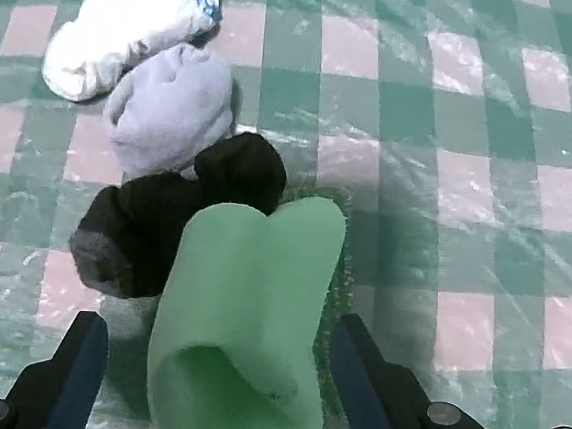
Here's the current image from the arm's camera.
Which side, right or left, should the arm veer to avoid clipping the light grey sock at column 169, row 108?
right
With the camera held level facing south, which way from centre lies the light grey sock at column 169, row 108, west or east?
east
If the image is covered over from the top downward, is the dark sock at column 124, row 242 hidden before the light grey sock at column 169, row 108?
no
